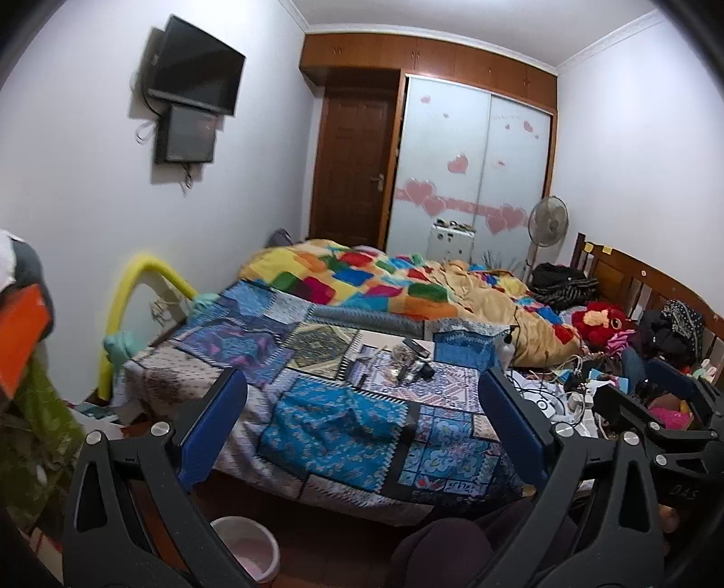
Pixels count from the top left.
(1) Say the depth of point (x=157, y=341). Give it in cm. Answer in JSON.
Solution: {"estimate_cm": 116.1}
(2) Where along the depth axis is point (x=125, y=330), counting from the camera? Give it in cm. Answer in JSON.
Solution: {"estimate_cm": 92.5}
(3) Let me know the depth of point (x=527, y=263). Give it in cm. Answer in JSON.
Solution: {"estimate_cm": 220.1}
(4) Verify: point (x=189, y=371) has smaller depth from the camera than point (x=170, y=220). Answer in JSON.
Solution: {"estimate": true}
(5) distance from point (x=189, y=371) to point (x=224, y=178)? Give it in cm. Answer in JSON.
Solution: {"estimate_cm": 148.9}
